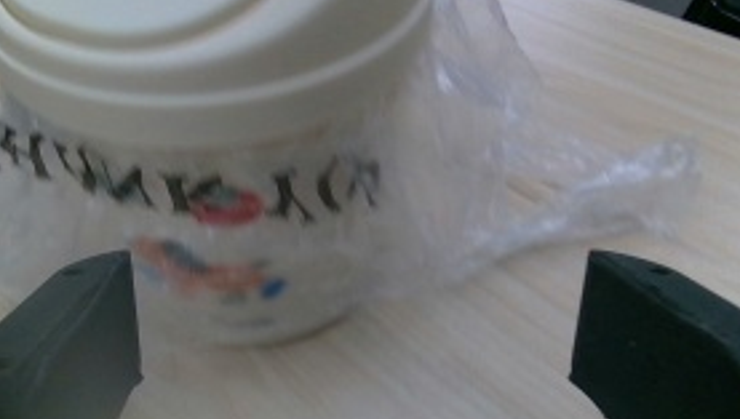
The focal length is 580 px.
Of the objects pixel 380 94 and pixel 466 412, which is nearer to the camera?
pixel 380 94

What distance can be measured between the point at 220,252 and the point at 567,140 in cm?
21.1

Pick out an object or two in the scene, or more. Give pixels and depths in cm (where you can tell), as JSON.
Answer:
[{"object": "cream bin", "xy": [199, 100], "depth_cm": 13.2}, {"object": "clear plastic bag", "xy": [487, 150]}]

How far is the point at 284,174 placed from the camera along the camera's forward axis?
156 mm

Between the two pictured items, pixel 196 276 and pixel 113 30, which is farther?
pixel 196 276

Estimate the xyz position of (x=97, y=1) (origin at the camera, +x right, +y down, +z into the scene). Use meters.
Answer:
(-0.062, -0.047, 0.128)

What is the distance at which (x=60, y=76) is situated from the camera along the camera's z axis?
13.2 cm

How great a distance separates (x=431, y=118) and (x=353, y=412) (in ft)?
0.369

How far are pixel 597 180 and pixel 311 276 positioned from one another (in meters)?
0.137

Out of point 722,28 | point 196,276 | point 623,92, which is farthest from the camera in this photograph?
point 722,28

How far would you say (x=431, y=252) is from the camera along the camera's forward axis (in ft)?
0.738

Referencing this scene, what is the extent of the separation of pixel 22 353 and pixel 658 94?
35.7 centimetres

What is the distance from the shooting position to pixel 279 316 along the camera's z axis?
21.6 centimetres

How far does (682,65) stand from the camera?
365mm

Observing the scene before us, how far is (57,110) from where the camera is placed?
0.139 m

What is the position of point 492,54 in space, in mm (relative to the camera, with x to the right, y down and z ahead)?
(50, -64, 252)

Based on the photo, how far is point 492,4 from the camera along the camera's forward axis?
0.252 m

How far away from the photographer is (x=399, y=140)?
0.179 metres
